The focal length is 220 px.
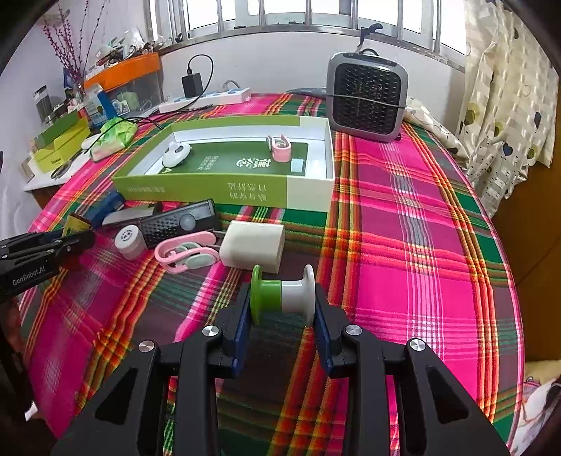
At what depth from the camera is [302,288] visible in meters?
0.101

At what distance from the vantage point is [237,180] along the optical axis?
0.170 metres

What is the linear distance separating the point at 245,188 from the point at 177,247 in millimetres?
73

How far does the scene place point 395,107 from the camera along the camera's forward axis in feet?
0.742

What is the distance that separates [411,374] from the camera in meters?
0.052

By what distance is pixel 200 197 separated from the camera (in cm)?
19.3

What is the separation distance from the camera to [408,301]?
0.127 meters

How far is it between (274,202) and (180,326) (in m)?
0.124

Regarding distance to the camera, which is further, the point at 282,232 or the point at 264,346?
the point at 282,232

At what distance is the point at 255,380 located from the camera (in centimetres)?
10.2

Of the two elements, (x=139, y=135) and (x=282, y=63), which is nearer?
(x=139, y=135)

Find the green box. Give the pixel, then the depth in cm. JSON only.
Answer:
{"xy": [224, 191], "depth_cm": 18.2}

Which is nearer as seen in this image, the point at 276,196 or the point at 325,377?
the point at 325,377

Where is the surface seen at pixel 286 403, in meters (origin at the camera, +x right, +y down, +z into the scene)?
(0.004, 0.093, 0.093)

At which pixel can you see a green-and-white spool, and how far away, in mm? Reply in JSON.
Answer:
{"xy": [282, 296], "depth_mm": 100}

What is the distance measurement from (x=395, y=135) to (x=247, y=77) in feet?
1.768

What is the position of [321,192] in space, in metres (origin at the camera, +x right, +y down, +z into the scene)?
(0.034, -0.035, 0.168)

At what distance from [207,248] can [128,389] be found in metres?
0.108

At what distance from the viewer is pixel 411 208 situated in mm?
184
